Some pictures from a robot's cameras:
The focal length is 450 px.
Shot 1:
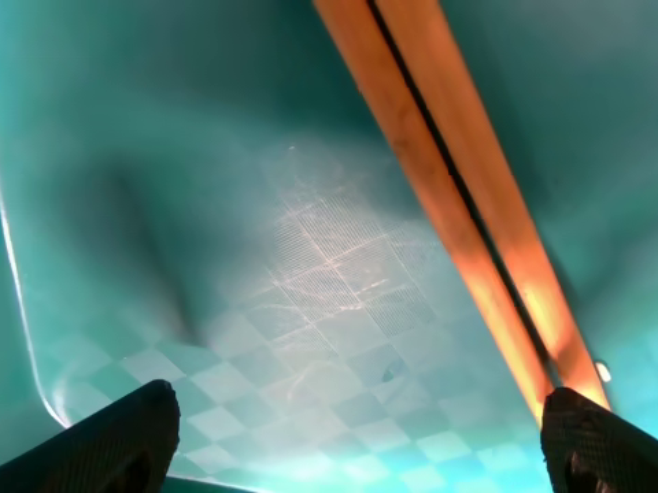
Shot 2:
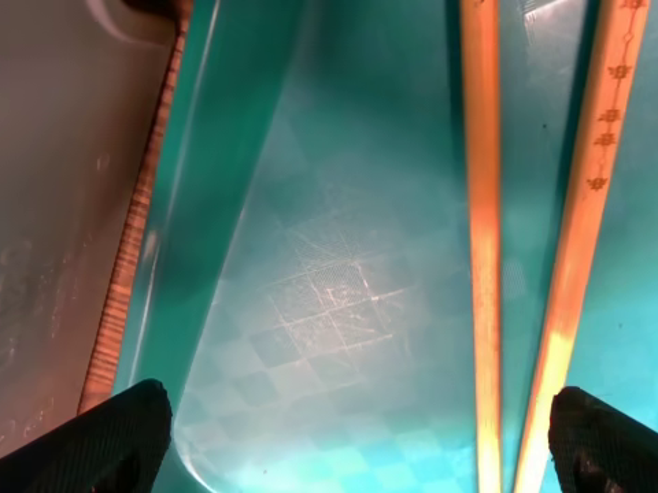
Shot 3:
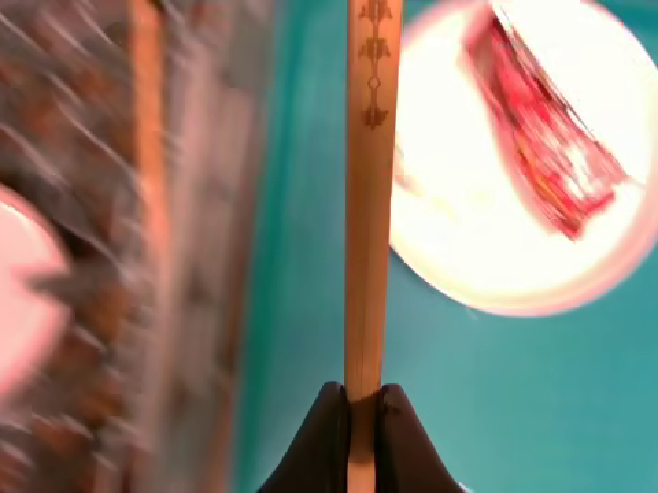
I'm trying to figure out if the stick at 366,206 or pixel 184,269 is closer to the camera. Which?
The stick at 366,206.
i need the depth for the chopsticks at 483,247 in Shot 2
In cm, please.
About 10 centimetres.
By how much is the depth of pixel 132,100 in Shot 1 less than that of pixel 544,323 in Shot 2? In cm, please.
3 centimetres.
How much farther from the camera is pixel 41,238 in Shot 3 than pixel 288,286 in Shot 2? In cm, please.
9 centimetres.
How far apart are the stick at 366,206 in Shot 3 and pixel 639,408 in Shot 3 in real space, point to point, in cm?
About 31 centimetres.
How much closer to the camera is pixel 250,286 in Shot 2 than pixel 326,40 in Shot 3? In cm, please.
15 centimetres.
